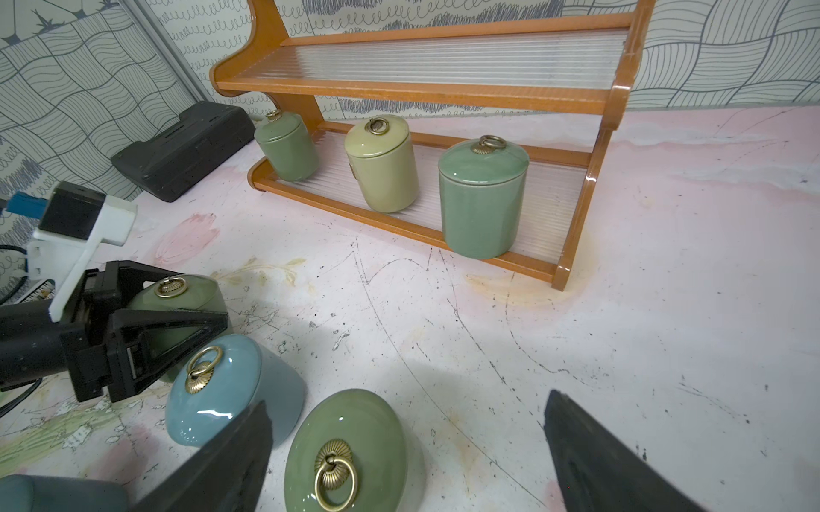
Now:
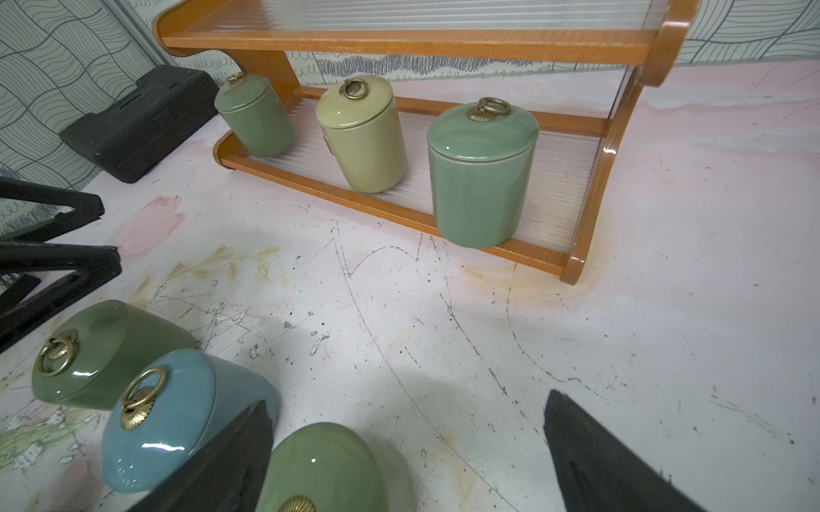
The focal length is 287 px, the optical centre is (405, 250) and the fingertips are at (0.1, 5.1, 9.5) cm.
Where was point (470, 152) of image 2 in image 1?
[474, 177]
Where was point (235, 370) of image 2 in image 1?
[273, 356]
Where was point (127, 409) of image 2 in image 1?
[192, 376]
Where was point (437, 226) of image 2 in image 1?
[445, 240]
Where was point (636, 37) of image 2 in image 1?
[596, 95]
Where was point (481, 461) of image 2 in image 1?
[483, 438]
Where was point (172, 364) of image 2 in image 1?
[226, 344]
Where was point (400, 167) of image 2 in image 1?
[413, 191]
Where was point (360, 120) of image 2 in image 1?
[381, 151]
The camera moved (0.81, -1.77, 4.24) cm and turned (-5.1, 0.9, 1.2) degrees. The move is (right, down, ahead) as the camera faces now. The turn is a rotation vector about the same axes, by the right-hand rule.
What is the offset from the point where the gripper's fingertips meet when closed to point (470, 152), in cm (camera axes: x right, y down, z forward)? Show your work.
Match in image 1: (474, 177)
Lens distortion: small
Without the rotation = (474, 177) rotated by (5.1, -0.9, -1.2) degrees = (469, 148)
Parallax in y = 148 - 152 = -4 px, too small to triangulate
Depth by eye: about 19.2 cm
Right of the camera: about 4.4 cm
Down from the camera: about -6.1 cm
From the fingertips = (right, down, depth) - fingertips = (4.4, -6.1, 19.2) - (0.1, 5.1, 9.5) = (4.3, -11.2, 9.7) cm
Would the fingertips close on that exact spot? no
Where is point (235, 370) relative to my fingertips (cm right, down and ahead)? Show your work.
Match in image 1: (273, 356)
Lens distortion: small
Without the rotation = (273, 356) rotated by (5.1, -0.9, -1.2) degrees = (273, 331)
Parallax in y = 331 - 370 = -39 px
Pixels from centre = 331 - 250 = 81 px
Depth = (focal length * move down - pixels from centre * move ahead) / parallax = (287 * (-1.77) - 81 * 4.24) / (-39) = (-507.99 - 343.44) / (-39) = -851.43 / (-39) = 21.8 cm
Right of the camera: about -13.0 cm
Down from the camera: about 8.5 cm
From the fingertips = (right, down, depth) - fingertips = (-13.0, 8.5, 21.8) - (0.1, 5.1, 9.5) = (-13.1, 3.4, 12.3) cm
Would the fingertips close on that exact spot? no
